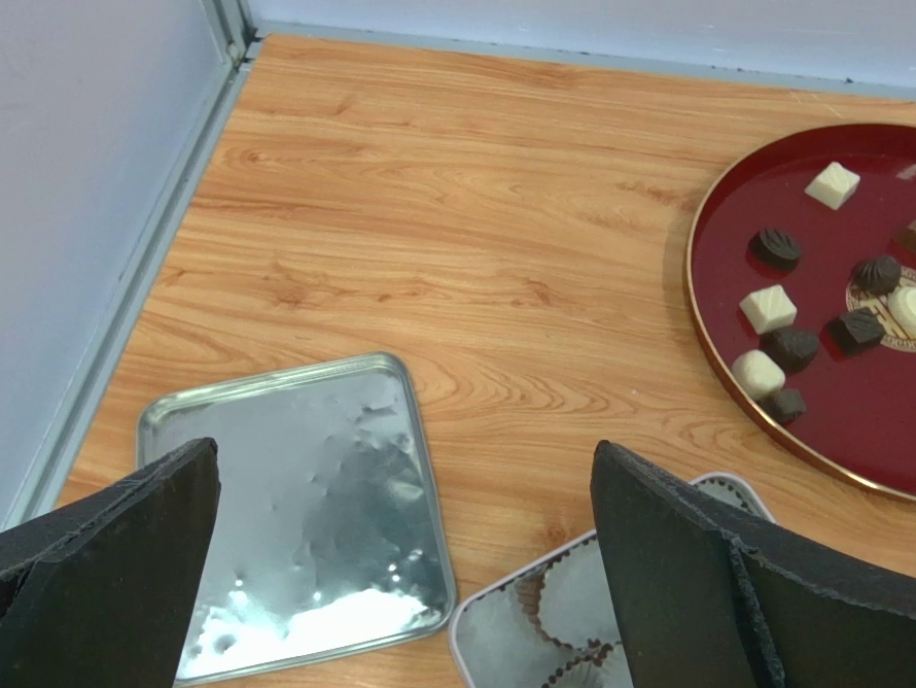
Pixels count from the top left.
Operator: Determine if the end effector, advanced 39 centimeters along its pointing direction, would still be short of the red plate at (915, 417).
Robot: nope
Operator: Determine if the end effector, advanced 6.1 centimeters along its pointing direction, would still be short of the flat silver lid at (296, 494).
Robot: yep
Operator: How far sideways must you move the gripper to be aligned with the flat silver lid at (296, 494)?
Robot: 7.2 centimeters to the left
Operator: The red plate at (915, 417) is on the left or the right of the end effector?
Robot: right
